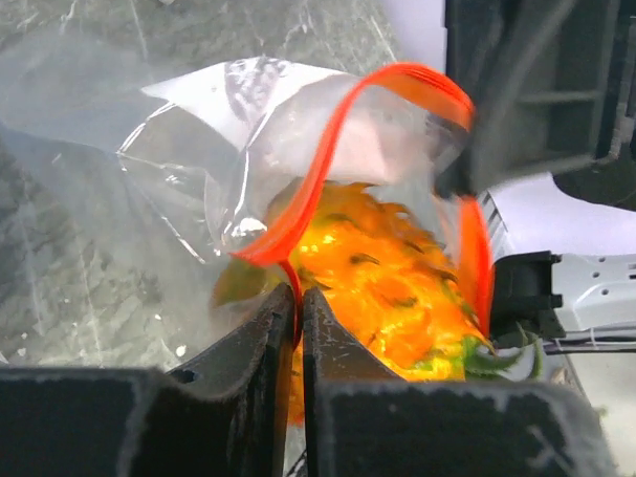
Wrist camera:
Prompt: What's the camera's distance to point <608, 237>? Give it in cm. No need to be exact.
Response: 68 cm.

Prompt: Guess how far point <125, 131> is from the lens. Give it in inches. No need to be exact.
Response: 13 in.

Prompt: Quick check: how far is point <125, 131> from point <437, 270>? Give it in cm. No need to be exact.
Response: 25 cm.

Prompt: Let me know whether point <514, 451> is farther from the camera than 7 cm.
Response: No.

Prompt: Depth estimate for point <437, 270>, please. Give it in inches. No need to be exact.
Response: 6 in.

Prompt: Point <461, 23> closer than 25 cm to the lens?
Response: Yes.

